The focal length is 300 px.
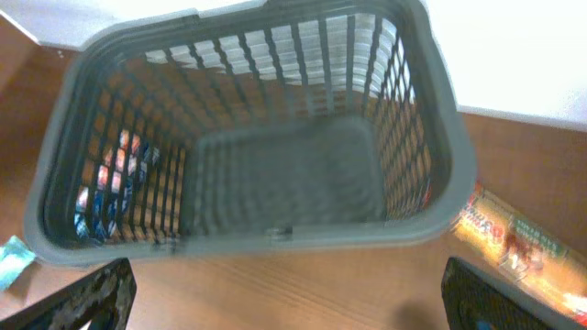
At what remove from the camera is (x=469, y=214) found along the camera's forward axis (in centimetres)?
45.4

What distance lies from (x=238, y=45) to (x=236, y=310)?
0.419 metres

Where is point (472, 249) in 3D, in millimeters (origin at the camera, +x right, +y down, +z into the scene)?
(287, 135, 466)

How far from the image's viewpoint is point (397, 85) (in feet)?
1.235

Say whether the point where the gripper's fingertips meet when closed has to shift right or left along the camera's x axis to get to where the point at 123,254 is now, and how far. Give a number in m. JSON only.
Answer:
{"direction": "left", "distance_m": 0.153}

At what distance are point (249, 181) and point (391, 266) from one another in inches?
11.15

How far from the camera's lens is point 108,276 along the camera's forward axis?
80 mm

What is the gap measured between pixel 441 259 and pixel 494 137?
0.242 metres

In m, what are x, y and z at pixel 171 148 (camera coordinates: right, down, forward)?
(-0.216, -0.029, 0.536)

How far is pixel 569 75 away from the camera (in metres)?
0.430

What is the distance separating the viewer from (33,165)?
0.698 meters

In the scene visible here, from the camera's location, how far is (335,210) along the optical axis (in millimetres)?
501

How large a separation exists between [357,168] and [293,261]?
196 millimetres

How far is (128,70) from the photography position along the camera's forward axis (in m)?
0.420

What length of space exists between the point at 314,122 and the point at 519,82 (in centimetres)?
33.8

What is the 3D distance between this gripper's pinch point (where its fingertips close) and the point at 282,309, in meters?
0.438

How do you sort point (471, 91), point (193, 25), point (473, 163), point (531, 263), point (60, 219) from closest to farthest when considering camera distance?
point (473, 163) < point (60, 219) < point (193, 25) < point (531, 263) < point (471, 91)

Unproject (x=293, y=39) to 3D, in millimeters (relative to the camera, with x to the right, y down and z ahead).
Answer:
(4, -171, 408)

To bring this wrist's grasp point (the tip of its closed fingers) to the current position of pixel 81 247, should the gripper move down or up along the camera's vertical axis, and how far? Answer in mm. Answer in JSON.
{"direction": "down", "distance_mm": 46}

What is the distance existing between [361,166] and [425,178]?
232 millimetres

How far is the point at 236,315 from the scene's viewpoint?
19.36 inches

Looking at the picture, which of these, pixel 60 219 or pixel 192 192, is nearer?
pixel 60 219

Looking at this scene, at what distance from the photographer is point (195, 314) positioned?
50.4 centimetres

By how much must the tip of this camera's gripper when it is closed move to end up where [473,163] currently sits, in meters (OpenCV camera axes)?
(0.150, -0.035, 0.147)

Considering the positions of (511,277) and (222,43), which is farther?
(511,277)

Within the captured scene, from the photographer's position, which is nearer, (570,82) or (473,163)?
(473,163)

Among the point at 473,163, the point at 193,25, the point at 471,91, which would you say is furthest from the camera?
the point at 471,91
